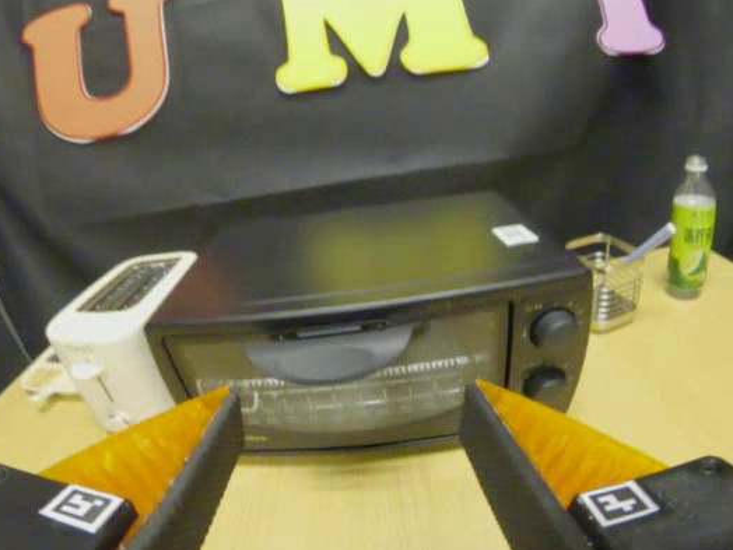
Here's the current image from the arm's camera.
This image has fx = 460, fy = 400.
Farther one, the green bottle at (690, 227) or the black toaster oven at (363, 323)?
green bottle

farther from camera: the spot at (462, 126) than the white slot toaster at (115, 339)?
yep

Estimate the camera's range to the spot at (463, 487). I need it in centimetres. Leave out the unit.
33.8

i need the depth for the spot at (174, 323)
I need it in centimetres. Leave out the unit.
30.6

